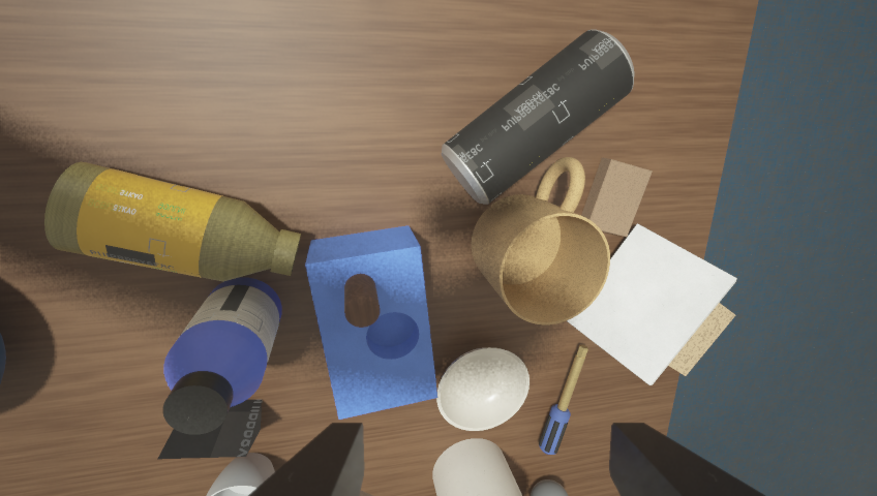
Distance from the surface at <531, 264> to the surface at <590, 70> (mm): 156
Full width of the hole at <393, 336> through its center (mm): 37
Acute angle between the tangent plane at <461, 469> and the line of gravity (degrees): 0
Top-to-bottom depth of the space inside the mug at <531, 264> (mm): 67
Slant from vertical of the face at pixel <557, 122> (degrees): 82
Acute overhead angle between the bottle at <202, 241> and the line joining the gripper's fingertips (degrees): 18
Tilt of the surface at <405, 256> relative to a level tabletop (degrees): 0
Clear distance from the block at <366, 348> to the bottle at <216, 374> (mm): 32
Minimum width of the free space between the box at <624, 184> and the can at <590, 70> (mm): 43
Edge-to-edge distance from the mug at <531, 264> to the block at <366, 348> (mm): 48
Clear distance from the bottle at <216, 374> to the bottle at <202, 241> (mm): 10
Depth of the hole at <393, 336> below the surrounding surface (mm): 17
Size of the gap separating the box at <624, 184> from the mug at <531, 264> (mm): 17
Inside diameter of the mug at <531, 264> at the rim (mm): 78
